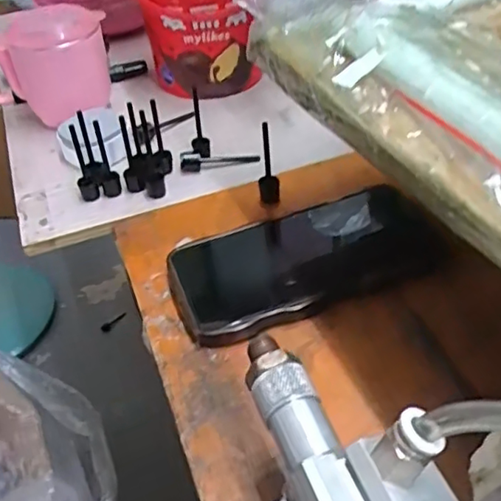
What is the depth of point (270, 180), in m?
0.412
